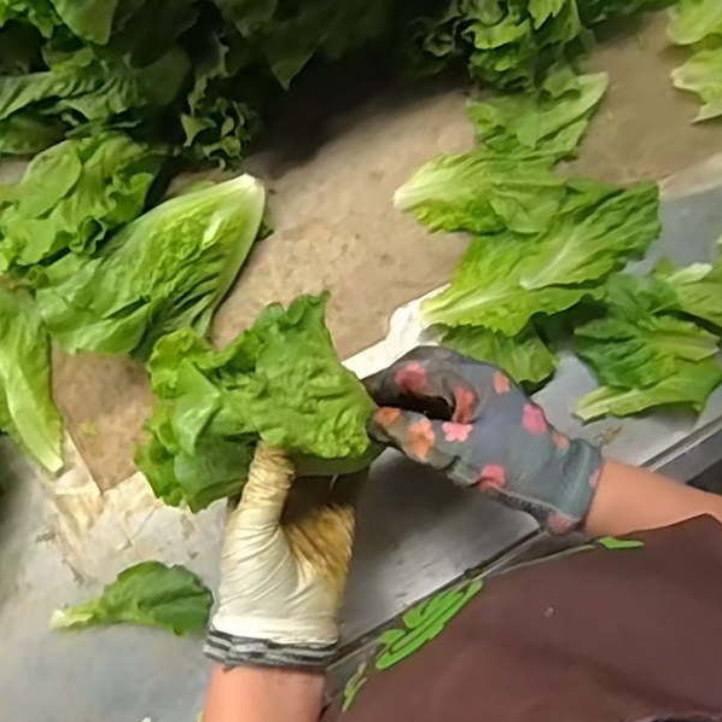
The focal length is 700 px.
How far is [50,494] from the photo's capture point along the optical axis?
47.9 centimetres

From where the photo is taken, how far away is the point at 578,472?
0.35m

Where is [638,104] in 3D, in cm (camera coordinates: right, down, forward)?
(21.5, -19.9, 54.0)

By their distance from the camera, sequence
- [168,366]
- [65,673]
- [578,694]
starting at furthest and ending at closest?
[65,673] > [168,366] > [578,694]

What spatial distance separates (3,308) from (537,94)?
0.41 meters

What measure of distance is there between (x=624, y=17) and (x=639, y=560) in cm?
42.5

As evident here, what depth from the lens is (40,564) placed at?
47.4cm

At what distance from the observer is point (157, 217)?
18.07 inches

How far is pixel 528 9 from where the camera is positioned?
422 millimetres

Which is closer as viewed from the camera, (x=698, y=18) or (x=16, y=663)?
(x=16, y=663)

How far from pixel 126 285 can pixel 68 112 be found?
12.3cm

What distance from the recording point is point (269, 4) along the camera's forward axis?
42.5 centimetres

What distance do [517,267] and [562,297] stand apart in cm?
4.9

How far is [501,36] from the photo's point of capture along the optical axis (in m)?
0.47

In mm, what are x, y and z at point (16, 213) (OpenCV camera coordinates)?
(-233, -100, 468)

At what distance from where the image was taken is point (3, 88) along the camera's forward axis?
17.56 inches

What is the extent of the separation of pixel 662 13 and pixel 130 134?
1.363 feet

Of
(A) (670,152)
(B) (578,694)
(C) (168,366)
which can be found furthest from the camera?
(A) (670,152)

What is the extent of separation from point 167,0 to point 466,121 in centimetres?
24.4

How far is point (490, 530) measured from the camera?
1.562 ft

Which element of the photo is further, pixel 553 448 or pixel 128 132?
pixel 128 132

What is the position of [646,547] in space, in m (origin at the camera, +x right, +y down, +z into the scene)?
(0.123, 0.080, 0.301)

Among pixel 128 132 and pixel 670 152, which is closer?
pixel 128 132
